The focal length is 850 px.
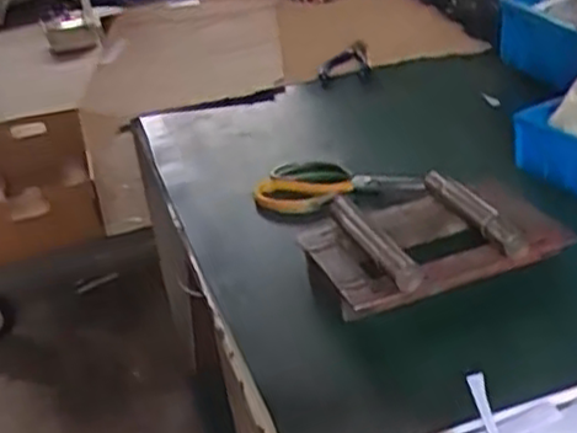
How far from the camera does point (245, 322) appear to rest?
72.6 centimetres

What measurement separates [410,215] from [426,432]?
0.244m

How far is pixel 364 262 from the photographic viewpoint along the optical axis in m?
0.728

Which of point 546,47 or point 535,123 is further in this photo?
point 546,47

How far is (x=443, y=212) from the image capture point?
0.753m

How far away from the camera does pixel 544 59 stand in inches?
39.93

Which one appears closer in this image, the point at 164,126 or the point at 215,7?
the point at 164,126

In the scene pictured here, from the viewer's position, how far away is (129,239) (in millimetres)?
2129

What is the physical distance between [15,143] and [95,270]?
0.504m

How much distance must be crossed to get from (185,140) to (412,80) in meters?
0.334

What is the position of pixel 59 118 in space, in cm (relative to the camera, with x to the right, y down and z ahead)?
(-60.9, -26.1, 228.9)

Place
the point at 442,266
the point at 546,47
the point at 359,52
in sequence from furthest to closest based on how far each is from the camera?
the point at 359,52 → the point at 546,47 → the point at 442,266

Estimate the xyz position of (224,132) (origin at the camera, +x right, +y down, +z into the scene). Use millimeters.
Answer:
(-80, -106, 1072)

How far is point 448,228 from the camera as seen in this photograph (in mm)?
757

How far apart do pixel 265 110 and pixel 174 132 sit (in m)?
0.125

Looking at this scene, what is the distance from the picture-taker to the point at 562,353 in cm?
69.5

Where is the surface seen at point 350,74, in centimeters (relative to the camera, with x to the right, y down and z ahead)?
(8.7, -20.0, 119.3)

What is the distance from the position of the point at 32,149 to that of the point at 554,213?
194.0cm

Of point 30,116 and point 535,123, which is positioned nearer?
point 535,123

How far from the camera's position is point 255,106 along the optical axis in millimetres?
1098

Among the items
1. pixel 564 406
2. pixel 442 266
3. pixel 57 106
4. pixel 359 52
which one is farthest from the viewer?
pixel 57 106

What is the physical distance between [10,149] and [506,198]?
2041 mm

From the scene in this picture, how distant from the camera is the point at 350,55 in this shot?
1.180 m
